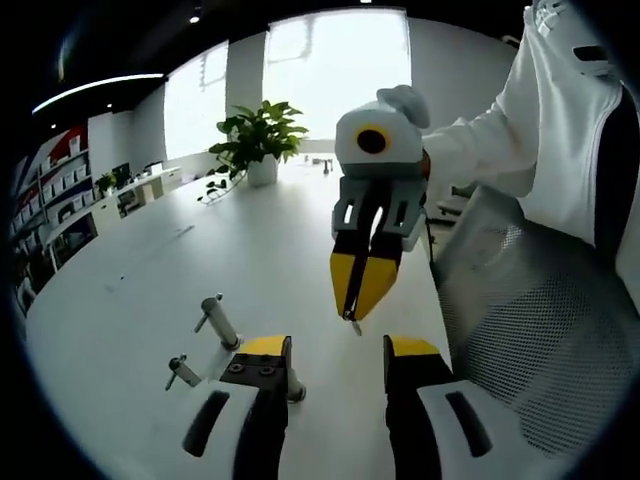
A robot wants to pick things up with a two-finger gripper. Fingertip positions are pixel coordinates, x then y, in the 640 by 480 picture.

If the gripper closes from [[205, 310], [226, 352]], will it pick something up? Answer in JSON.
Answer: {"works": true}

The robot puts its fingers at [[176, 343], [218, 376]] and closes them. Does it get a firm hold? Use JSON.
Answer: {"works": false, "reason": "misses"}

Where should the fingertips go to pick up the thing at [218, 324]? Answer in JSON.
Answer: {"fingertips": [[205, 325], [234, 324]]}

